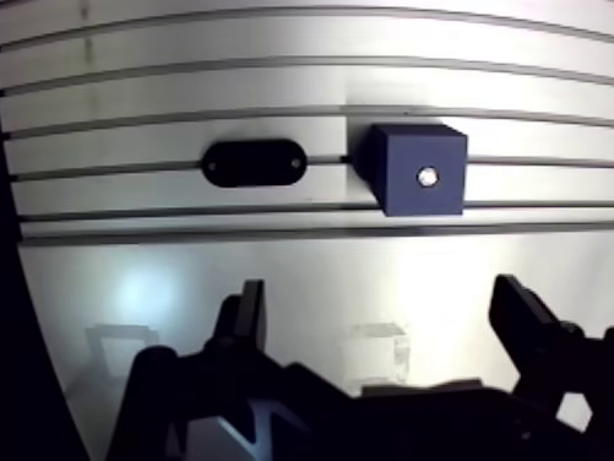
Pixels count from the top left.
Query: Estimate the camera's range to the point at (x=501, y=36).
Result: 426 mm
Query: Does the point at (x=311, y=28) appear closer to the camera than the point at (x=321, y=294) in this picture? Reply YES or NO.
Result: YES
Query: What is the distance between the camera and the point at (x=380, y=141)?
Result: 423 mm
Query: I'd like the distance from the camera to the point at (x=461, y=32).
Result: 425 mm
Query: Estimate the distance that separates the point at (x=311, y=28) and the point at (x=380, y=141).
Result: 128 mm
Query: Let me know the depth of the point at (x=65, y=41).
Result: 411 mm
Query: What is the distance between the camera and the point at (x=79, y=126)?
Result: 451 mm
